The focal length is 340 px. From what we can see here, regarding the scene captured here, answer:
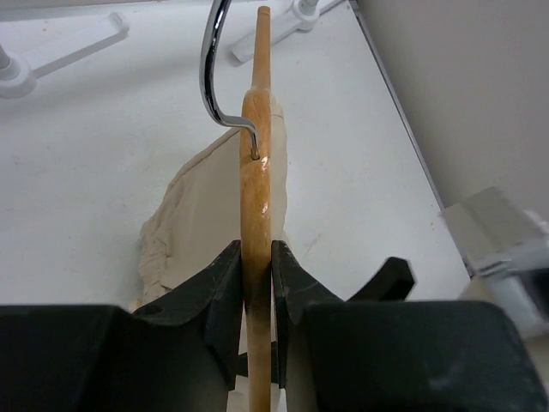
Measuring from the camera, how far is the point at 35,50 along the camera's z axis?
0.469m

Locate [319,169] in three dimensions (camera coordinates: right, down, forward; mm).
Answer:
(77, -75, 610)

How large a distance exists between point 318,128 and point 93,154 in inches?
14.98

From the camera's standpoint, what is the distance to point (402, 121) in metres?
0.706

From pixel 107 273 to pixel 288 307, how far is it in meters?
0.454

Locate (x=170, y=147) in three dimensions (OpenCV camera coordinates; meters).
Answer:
(-0.167, -0.100, 0.524)

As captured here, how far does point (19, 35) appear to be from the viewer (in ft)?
1.566

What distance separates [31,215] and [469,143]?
738 millimetres

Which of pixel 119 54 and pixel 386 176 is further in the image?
pixel 386 176

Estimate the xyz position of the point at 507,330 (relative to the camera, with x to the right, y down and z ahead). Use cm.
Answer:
(2.3, 1.2, 3.3)

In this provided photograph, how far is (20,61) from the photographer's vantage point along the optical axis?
0.450m

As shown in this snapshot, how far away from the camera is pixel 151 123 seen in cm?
52.1

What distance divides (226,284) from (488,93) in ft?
2.169

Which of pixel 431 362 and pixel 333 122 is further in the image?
pixel 333 122

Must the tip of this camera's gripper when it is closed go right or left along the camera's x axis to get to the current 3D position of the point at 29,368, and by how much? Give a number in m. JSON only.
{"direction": "left", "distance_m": 0.016}

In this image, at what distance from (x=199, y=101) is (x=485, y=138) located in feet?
1.696

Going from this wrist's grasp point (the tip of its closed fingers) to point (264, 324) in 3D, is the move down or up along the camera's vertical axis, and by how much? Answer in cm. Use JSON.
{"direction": "down", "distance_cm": 2.8}

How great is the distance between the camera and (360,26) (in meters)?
0.723

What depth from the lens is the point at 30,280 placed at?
426 mm

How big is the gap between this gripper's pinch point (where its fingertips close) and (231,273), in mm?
48

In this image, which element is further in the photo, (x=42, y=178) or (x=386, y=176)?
(x=386, y=176)

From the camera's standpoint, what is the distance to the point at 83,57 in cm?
50.6

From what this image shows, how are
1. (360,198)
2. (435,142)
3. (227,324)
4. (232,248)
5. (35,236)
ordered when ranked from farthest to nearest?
(435,142), (360,198), (35,236), (232,248), (227,324)

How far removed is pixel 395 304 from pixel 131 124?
549mm

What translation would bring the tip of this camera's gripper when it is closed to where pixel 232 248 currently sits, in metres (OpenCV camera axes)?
(-0.011, -0.002, -0.021)

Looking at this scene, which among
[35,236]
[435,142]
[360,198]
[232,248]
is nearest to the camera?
[232,248]

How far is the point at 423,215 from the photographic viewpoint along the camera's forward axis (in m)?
0.672
